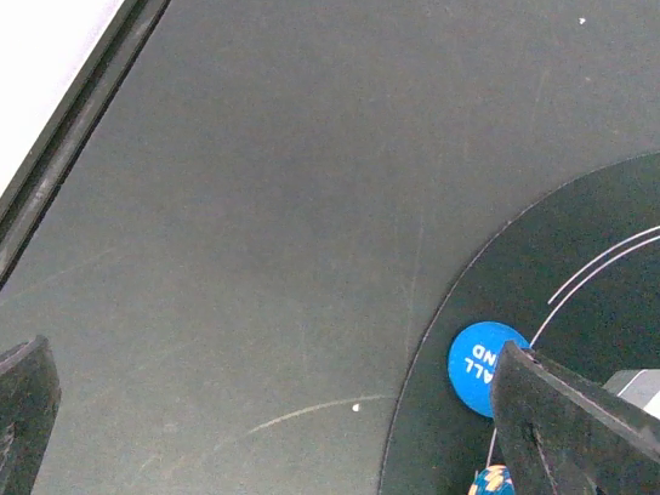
the blue disc @ <474, 350> forward separation from the jaw tips along the tool axis ... 5 inches
the blue disc @ <474, 350> horizontal side vs hand ... Right
